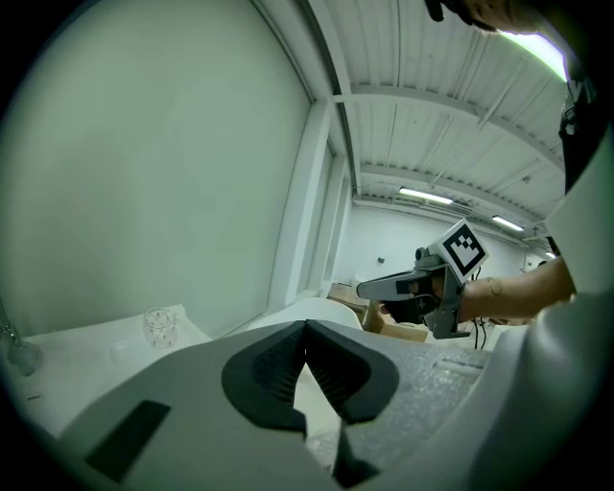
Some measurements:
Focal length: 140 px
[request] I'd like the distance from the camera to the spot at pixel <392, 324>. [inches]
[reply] 52.8 inches.
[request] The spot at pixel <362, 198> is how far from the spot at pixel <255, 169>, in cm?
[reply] 400.8 centimeters.
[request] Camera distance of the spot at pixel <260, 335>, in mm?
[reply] 79 millimeters.
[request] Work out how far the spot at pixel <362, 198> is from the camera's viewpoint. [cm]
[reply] 411.8 centimeters.
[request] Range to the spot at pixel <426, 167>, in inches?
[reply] 81.9 inches.
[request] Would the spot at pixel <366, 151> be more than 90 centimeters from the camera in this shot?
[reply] Yes.
